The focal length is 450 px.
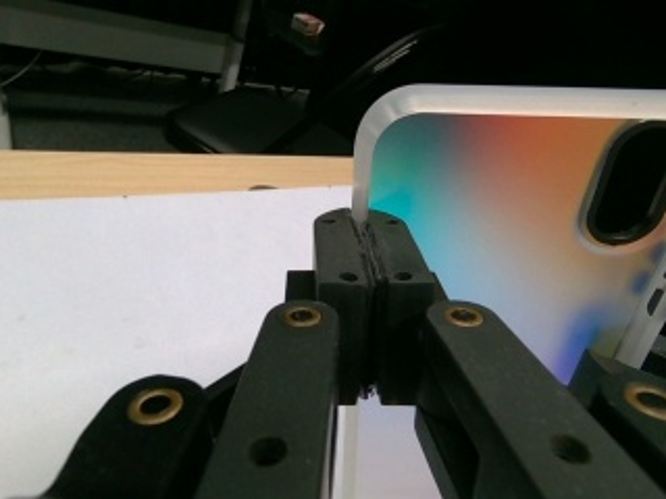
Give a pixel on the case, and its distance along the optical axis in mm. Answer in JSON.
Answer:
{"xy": [510, 208], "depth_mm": 110}

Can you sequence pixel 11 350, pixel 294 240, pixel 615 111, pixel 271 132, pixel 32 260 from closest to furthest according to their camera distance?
pixel 615 111 → pixel 11 350 → pixel 32 260 → pixel 294 240 → pixel 271 132

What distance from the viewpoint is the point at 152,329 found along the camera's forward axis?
0.878 feet

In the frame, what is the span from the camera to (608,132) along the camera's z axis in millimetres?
100

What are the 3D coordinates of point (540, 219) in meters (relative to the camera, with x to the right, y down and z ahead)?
(0.051, -0.007, 0.111)

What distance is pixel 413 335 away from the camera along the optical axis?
83 millimetres

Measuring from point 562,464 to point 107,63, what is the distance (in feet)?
7.18

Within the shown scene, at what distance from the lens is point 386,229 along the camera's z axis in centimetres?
10.1

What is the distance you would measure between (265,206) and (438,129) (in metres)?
0.32

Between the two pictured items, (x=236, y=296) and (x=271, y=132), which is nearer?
(x=236, y=296)

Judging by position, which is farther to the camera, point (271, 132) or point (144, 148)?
point (144, 148)

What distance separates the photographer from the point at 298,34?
1833mm

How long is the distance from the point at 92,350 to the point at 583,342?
0.774ft

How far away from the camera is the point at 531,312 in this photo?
0.13 meters

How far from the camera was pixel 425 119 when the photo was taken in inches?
3.95

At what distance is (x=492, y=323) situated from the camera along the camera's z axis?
0.237 ft

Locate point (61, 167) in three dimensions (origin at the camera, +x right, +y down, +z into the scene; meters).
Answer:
(-0.233, -0.071, 0.379)

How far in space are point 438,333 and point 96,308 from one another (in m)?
0.25
